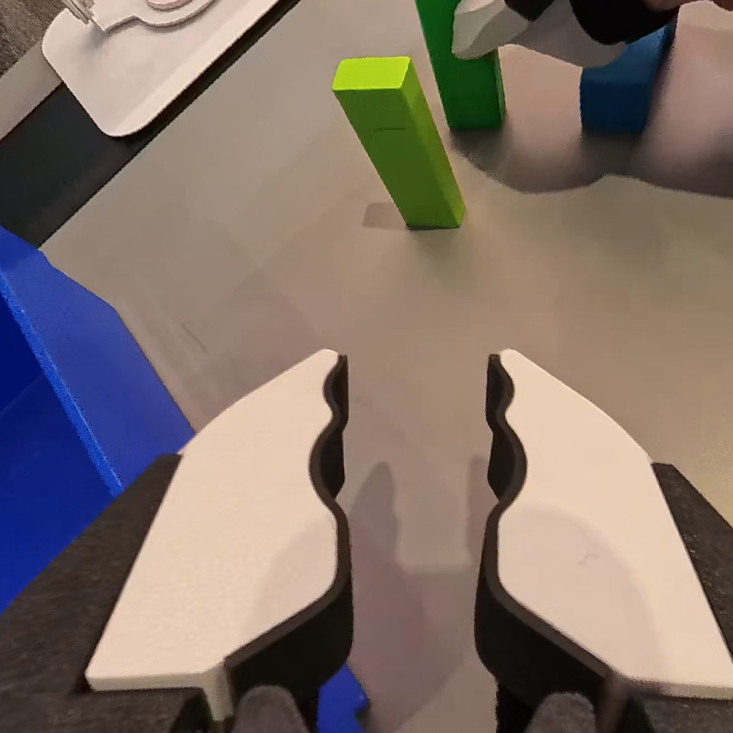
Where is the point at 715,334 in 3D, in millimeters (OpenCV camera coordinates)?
(145, -13, 225)

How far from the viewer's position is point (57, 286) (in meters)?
0.295

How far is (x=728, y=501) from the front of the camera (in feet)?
0.669

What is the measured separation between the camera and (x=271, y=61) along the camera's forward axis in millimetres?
382

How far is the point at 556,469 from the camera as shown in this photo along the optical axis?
0.089m

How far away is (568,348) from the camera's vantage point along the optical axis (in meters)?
0.248

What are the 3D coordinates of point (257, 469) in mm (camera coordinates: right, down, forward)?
(-16, 16, 92)

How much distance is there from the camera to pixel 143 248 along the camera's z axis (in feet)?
1.218

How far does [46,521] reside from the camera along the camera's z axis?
326 millimetres

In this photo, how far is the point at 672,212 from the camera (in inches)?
9.82

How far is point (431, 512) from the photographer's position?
0.248 meters
